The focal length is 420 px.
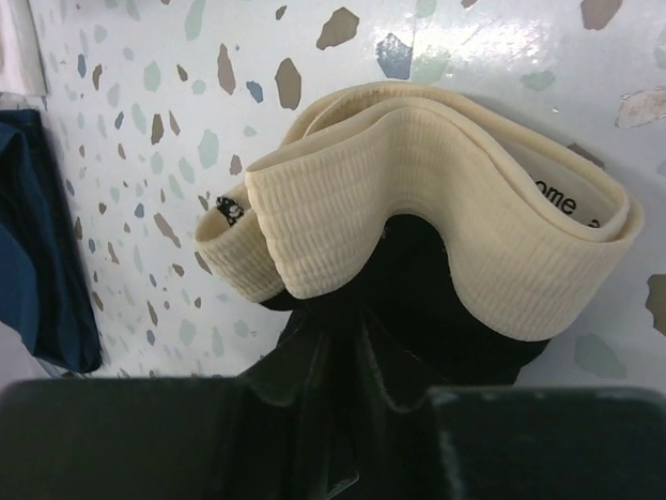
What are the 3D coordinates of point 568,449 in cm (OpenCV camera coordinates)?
(1.7, 1.5, 3.0)

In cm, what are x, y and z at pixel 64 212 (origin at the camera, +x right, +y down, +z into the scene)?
(-24.0, -3.3, 38.0)

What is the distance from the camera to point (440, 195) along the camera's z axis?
10.9 cm

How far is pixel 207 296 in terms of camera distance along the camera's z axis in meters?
0.25

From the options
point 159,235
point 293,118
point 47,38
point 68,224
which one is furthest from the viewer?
point 68,224

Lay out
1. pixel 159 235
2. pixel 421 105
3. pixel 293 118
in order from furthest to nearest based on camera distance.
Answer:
pixel 159 235 > pixel 293 118 > pixel 421 105

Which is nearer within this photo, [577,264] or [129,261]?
[577,264]

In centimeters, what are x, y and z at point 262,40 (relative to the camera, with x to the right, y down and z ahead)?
(-2.8, -8.4, 17.1)

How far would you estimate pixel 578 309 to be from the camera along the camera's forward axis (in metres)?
0.10

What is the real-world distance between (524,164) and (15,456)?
0.11m

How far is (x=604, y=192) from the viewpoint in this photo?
3.66 inches

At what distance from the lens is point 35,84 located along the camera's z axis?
12.81 inches

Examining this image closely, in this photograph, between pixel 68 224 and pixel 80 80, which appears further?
pixel 68 224

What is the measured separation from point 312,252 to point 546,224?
51mm

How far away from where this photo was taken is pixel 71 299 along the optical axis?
385mm

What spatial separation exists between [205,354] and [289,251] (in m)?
0.20

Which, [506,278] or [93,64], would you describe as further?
[93,64]

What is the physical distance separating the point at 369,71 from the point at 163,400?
0.13 metres

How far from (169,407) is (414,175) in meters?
0.09

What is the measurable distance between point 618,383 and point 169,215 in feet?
0.78

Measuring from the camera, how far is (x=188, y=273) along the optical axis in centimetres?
26.1

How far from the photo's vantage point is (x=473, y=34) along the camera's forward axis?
0.12m

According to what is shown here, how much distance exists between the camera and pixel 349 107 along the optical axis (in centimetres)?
12.0
